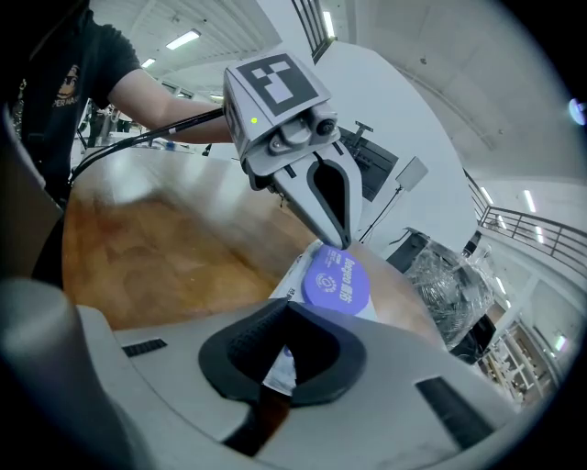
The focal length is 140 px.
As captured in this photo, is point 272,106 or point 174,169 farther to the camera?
point 174,169

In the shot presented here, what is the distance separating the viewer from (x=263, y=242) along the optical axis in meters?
0.210

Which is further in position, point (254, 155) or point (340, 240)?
point (340, 240)

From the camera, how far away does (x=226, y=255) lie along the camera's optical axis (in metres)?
0.151

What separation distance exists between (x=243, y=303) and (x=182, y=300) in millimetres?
52

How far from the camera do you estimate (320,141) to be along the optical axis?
0.118m

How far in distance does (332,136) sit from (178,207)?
218 mm

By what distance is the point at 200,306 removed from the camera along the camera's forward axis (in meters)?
0.092

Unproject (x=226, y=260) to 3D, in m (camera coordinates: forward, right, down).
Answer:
(0.146, -0.071, 0.029)

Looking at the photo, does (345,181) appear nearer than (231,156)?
Yes

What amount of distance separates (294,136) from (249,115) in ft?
0.137

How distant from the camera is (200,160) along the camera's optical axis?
0.415m

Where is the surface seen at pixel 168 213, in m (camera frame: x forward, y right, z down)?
(0.149, -0.161, -0.028)

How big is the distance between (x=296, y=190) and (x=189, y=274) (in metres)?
0.124

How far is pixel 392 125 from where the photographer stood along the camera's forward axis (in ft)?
4.726

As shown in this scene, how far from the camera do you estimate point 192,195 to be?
213mm

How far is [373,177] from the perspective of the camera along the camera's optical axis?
151.2 cm
